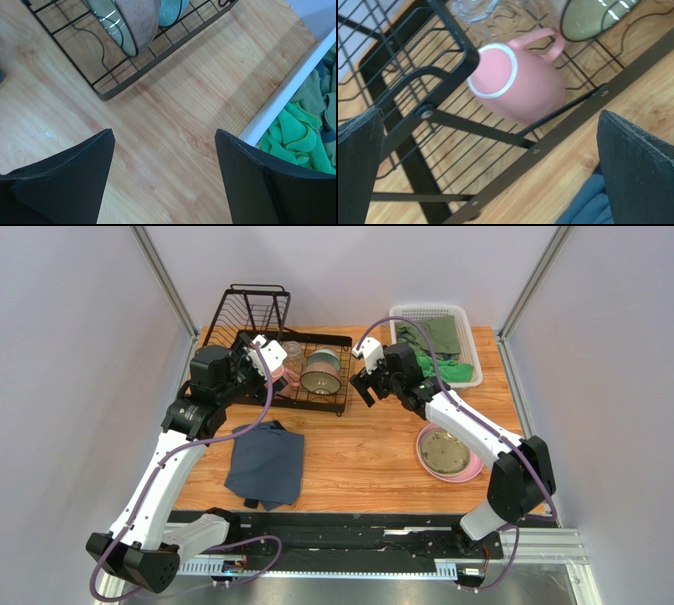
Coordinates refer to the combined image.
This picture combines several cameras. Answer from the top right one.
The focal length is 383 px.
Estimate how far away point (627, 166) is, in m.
0.115
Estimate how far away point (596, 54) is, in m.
0.463
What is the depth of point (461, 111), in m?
0.537
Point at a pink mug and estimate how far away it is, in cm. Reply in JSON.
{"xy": [518, 78], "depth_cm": 36.8}
